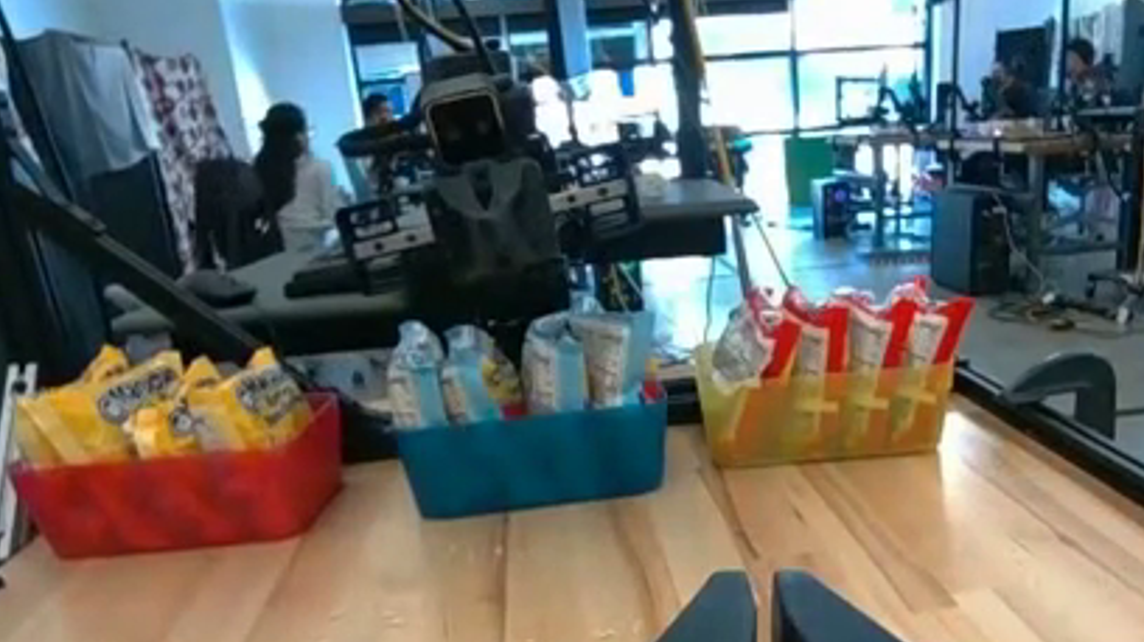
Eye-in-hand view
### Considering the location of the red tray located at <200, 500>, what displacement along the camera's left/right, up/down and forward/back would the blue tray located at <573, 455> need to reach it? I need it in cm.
Left 23.8 cm, then down 2.9 cm, then back 2.4 cm

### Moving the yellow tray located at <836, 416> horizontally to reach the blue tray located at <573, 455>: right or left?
Left

